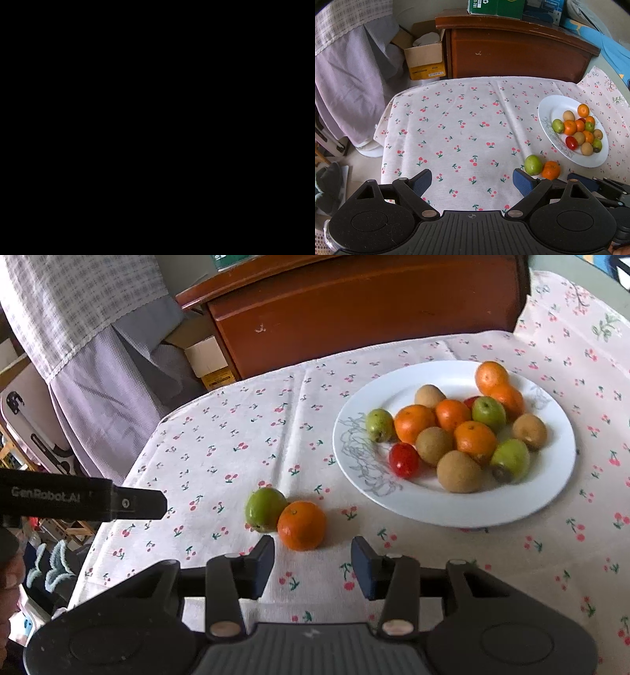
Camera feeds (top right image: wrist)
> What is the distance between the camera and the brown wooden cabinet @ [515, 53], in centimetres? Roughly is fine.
Approximately 32 cm.
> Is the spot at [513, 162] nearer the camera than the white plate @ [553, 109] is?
Yes.
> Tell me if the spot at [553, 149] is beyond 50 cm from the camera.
No.
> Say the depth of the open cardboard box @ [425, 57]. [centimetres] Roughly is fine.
About 41 cm.
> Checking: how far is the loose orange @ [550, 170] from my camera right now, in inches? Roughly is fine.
Close to 8 in.
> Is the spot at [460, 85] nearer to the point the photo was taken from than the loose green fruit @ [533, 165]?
No.
